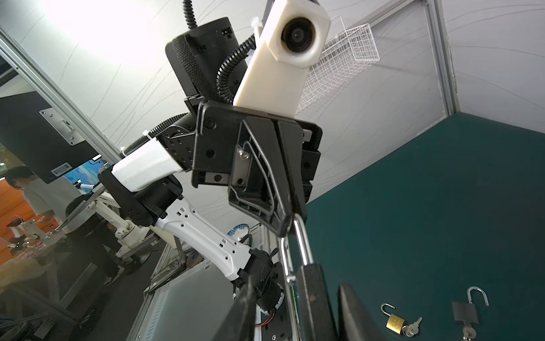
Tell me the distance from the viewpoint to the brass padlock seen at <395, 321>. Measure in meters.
around 0.381 meters

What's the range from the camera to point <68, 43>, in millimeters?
around 619 millimeters

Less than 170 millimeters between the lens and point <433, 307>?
no

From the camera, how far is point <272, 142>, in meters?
around 0.147 meters

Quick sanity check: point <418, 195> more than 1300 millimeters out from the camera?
no

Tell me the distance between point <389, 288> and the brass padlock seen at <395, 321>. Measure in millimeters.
around 63 millimeters

